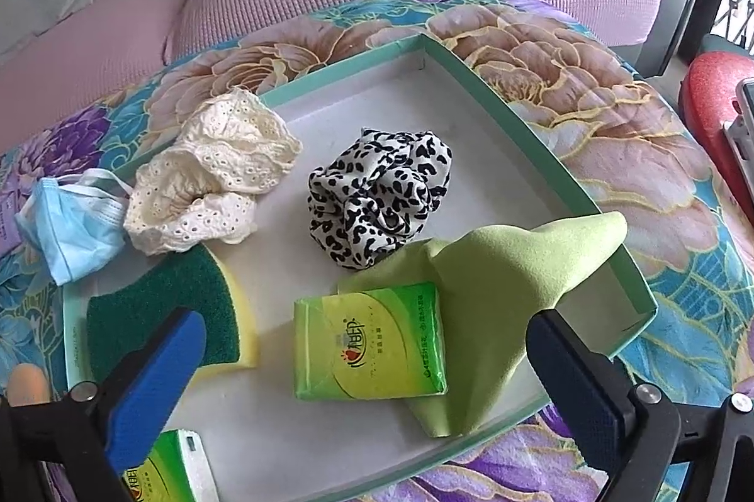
> I'm curious how wide the leopard scrunchie located at x=381, y=200 is.
~2.1 in
> Tell me which of the blue face mask located at x=69, y=231 and the green cloth located at x=506, y=281 is more distant from the lens.
the blue face mask
> how long the leopard scrunchie located at x=381, y=200 is?
~3.3 in
> Checking: how far is the leopard scrunchie located at x=381, y=200 from my camera right now?
~7.5 in
> How far from the camera would you say the green tissue pack located at x=371, y=340 is?
~5.9 in
